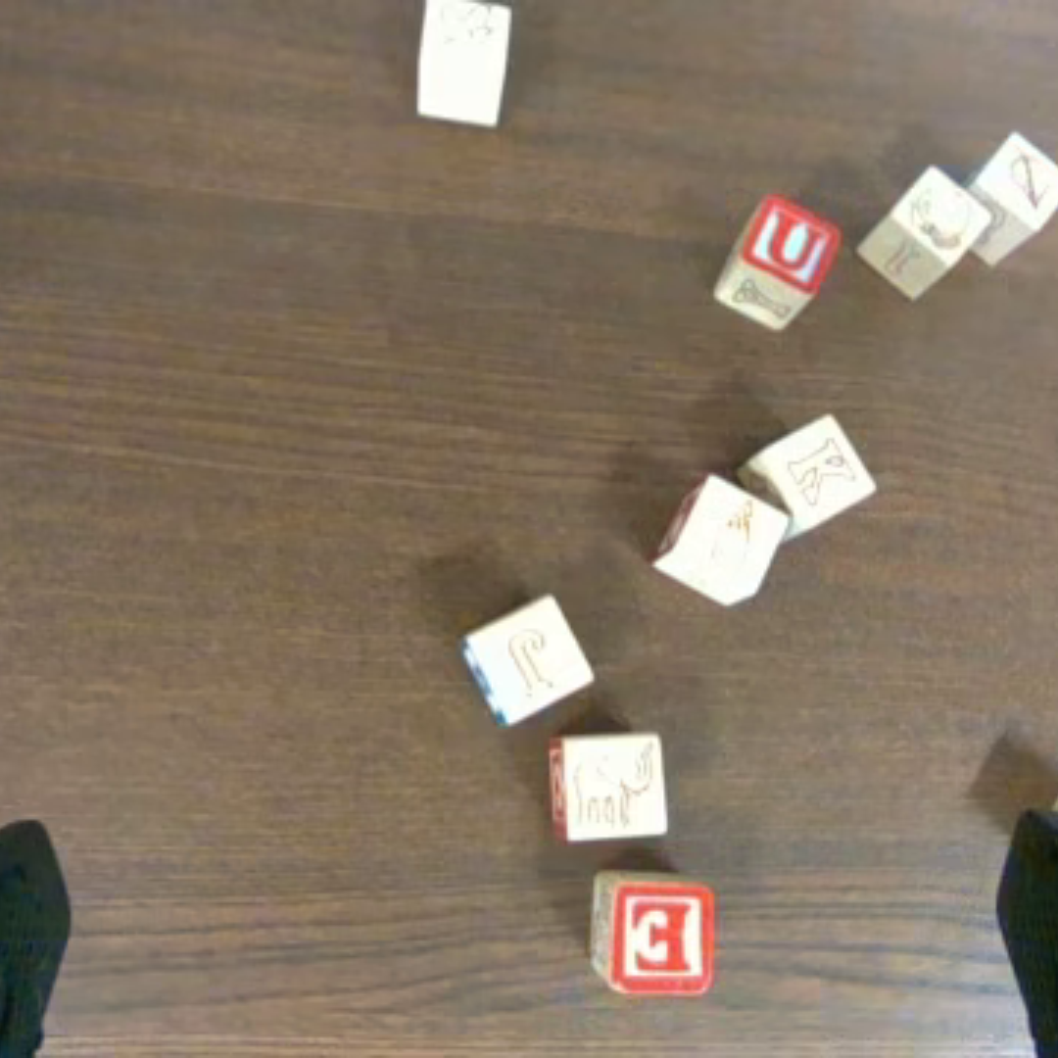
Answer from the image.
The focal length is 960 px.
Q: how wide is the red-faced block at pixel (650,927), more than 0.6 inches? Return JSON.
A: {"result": true}
